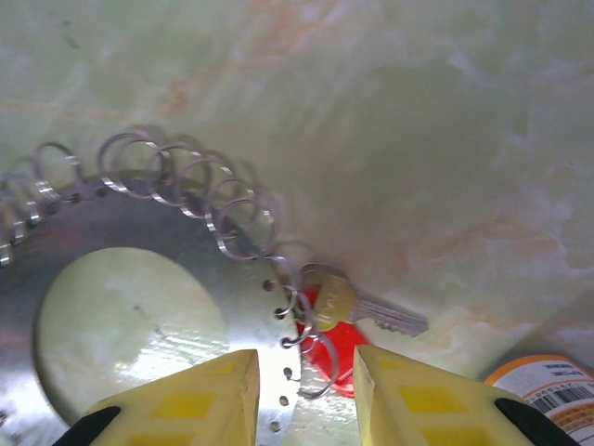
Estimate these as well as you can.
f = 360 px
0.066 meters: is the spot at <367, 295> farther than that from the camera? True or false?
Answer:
True.
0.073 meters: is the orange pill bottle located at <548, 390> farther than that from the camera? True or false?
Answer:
True.
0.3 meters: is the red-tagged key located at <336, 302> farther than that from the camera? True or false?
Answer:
False.
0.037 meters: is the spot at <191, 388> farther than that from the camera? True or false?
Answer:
True.
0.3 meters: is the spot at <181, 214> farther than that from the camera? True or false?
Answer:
False.
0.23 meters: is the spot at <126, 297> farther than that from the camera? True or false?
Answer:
False.
